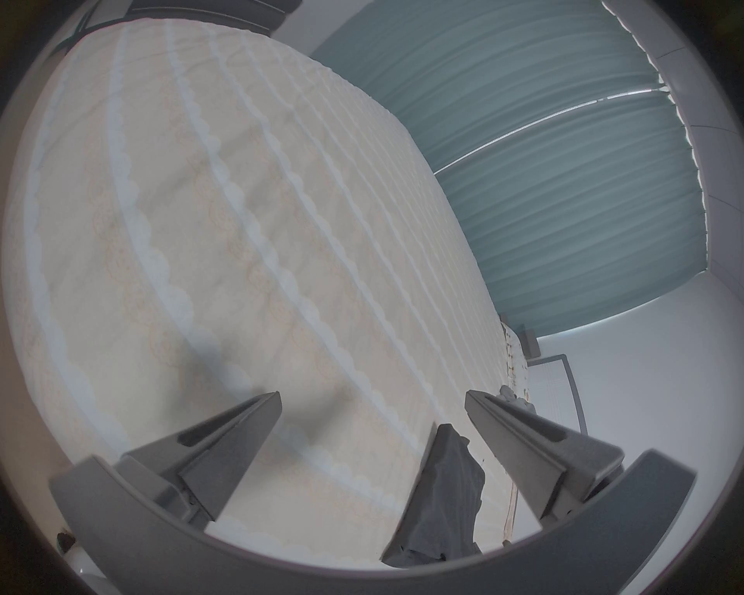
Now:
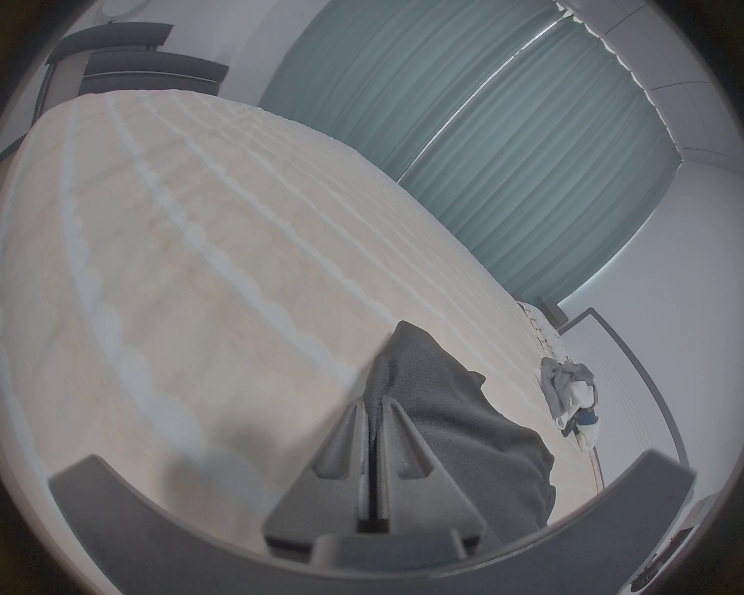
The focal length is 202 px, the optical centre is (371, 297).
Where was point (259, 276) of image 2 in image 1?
[337, 328]
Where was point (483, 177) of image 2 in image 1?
[518, 199]
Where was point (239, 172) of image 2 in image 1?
[315, 189]
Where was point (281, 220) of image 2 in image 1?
[349, 260]
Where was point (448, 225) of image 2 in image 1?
[467, 230]
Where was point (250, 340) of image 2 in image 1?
[333, 382]
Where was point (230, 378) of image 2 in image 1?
[324, 409]
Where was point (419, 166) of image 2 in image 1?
[461, 165]
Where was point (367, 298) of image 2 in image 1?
[397, 339]
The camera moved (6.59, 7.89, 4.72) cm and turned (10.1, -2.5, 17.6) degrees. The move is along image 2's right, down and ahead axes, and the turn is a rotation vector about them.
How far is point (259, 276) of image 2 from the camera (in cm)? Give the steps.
Same point in image 1: (337, 328)
Lens distortion: too large to triangulate
Estimated depth ≈ 12.3 cm
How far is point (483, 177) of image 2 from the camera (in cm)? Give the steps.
Same point in image 1: (518, 199)
Lens distortion: too large to triangulate
Estimated depth ≈ 119.3 cm
